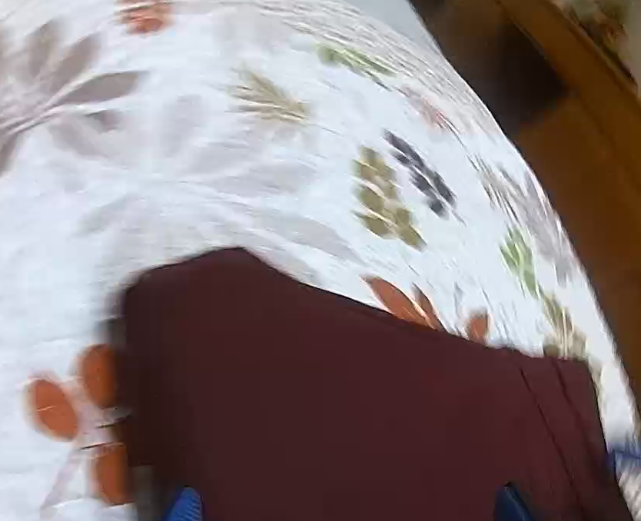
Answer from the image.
(1) How far into the scene is the white floral quilt at (1, 224), counting from the camera (cm)?
Solution: 18.5
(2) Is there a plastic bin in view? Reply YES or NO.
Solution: NO
(3) Okay, pixel (3, 81) versus pixel (616, 54): which one's closer to the camera?
Solution: pixel (3, 81)
